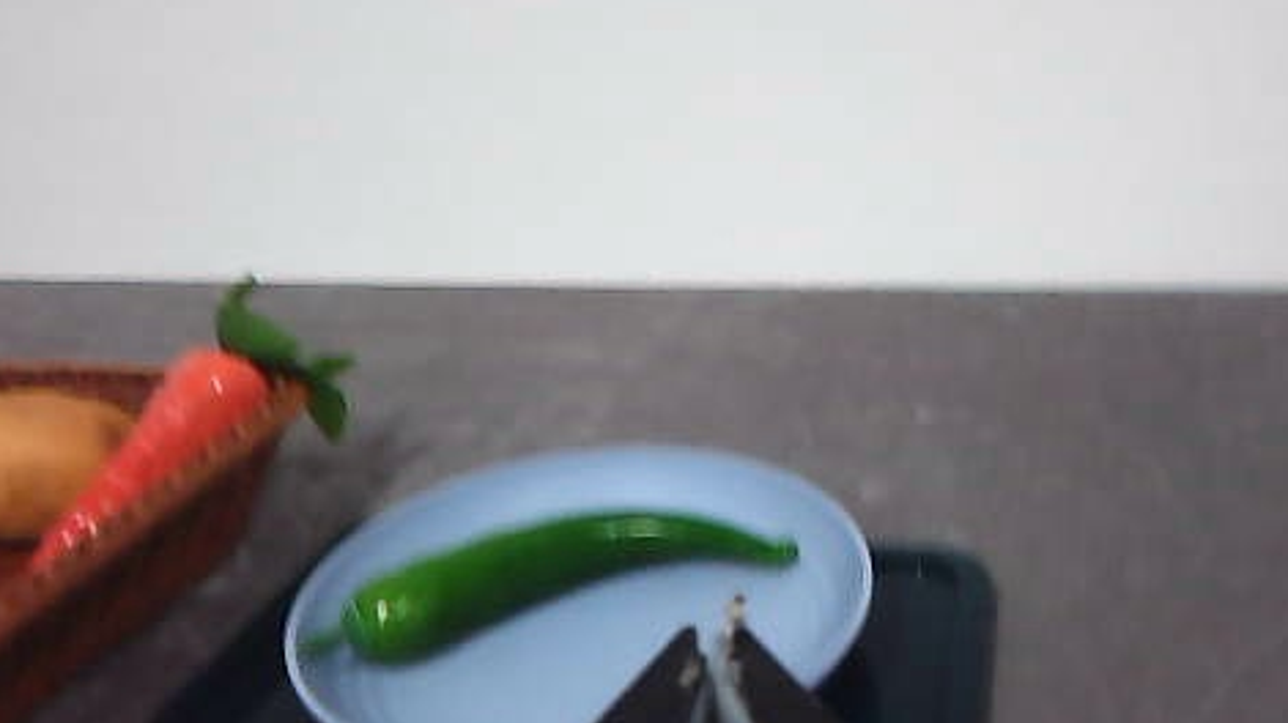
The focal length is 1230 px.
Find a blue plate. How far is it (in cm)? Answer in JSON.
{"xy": [502, 713], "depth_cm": 40.6}
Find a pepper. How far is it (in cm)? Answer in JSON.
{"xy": [557, 568], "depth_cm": 45.7}
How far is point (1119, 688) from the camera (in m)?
0.40
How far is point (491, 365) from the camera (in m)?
0.69
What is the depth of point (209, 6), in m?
0.76
